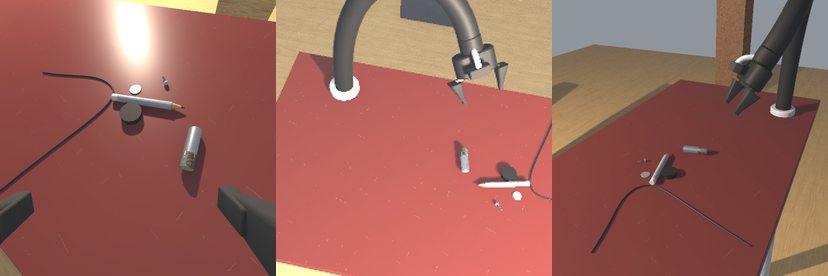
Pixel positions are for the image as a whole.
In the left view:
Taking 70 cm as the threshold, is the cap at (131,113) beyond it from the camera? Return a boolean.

false

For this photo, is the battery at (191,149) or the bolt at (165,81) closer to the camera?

the battery

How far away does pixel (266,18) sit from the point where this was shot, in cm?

126.7 cm

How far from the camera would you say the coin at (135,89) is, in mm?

337 mm

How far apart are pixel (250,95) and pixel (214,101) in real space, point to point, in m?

0.064 m

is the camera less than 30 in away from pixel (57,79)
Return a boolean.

true

